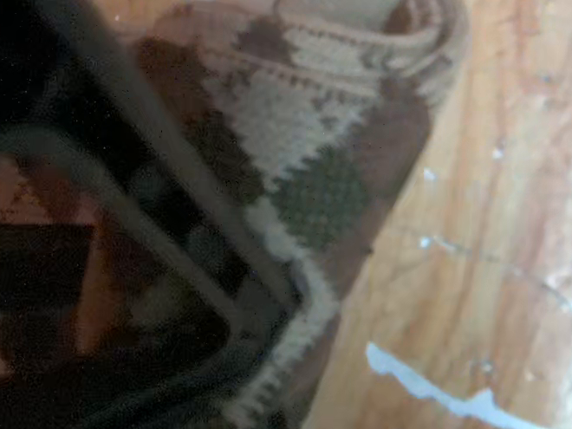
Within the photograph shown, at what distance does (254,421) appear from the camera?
0.09 meters

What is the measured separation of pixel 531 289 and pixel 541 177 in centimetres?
1.8

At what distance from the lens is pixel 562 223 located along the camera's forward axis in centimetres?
11.0

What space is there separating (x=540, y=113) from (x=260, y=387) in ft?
0.21

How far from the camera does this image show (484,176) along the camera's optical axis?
111 mm

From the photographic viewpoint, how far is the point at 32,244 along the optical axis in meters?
0.09

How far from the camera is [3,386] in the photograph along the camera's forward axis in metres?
0.06

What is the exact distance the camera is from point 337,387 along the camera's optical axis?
0.405 ft

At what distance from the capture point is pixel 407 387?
0.12 m

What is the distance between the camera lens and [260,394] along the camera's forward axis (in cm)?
8.7

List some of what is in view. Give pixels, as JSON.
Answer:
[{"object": "beige argyle sock", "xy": [335, 102]}]

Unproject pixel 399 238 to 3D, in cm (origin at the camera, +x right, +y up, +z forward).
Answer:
(2.0, -0.3, 11.6)

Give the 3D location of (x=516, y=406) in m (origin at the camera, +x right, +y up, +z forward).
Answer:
(0.039, -0.030, 0.117)
